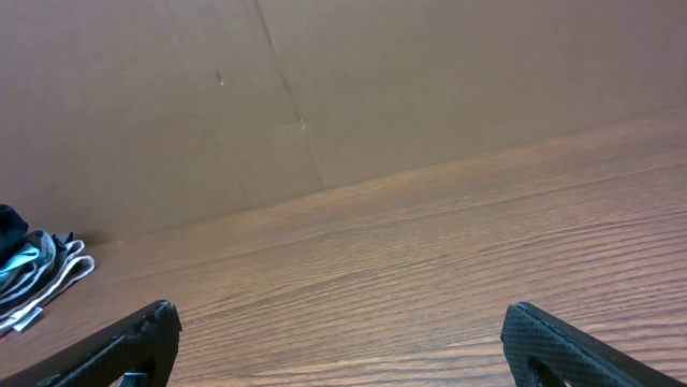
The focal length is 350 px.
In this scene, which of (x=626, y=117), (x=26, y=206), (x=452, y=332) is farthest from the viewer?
(x=26, y=206)

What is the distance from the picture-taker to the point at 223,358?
0.349m

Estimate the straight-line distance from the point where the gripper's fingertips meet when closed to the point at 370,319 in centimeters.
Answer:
26.3

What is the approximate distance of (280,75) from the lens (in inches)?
21.81

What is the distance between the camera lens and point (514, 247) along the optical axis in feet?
1.219

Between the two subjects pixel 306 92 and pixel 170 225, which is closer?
pixel 306 92

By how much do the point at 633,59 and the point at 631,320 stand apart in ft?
1.474

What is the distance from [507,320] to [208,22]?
1.864 feet

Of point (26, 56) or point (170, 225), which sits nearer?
point (26, 56)

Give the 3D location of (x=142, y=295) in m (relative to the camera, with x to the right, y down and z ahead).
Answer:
(-0.289, 0.150, 0.504)

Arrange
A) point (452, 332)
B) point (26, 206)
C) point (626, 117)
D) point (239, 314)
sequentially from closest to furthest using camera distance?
1. point (452, 332)
2. point (239, 314)
3. point (626, 117)
4. point (26, 206)

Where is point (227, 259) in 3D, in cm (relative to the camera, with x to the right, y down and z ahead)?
(-17.1, 10.2, 52.6)

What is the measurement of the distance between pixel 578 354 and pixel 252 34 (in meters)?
0.562

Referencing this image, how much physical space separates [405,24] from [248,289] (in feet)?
1.421

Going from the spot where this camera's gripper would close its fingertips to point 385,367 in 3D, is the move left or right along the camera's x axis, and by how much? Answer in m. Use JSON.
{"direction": "right", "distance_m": 0.038}

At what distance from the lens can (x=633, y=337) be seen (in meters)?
0.253

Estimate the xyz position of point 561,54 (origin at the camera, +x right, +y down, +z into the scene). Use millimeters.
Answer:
(335, -208, 521)

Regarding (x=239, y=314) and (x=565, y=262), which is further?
(x=239, y=314)

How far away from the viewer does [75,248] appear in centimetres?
63.7

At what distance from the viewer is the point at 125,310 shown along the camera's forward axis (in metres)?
0.482

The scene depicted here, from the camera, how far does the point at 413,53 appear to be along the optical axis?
530 mm

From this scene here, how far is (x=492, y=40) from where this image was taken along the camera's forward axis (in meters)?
0.516

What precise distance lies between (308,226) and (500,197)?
0.919ft

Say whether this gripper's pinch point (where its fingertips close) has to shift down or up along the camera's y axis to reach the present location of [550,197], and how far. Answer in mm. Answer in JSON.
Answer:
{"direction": "up", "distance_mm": 28}

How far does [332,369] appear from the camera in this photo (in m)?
0.302

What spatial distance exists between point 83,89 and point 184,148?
0.181 meters

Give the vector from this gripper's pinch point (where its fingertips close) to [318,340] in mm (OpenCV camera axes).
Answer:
(-21, 108, 240)
